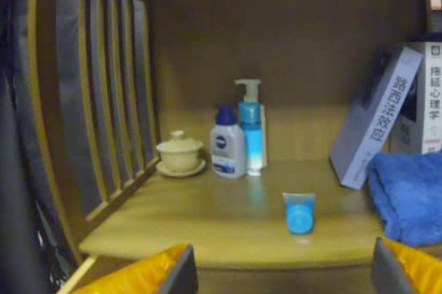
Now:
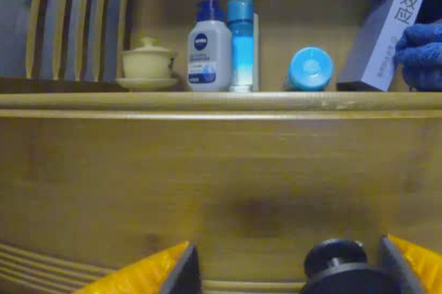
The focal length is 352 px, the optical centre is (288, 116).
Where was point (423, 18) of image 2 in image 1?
[400, 113]
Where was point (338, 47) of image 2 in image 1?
[330, 128]
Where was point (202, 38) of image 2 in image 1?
[221, 139]
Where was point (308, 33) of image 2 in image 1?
[306, 115]
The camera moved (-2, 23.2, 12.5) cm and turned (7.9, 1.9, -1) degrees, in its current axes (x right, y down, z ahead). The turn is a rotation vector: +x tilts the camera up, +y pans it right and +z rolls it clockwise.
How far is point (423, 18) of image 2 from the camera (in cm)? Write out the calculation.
Match in image 1: (400, 113)
Lens distortion: too large to triangulate
Depth ~ 45.0 cm
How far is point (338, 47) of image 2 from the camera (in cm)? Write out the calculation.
Match in image 1: (330, 128)
Lens distortion: too large to triangulate
Depth ~ 53.7 cm
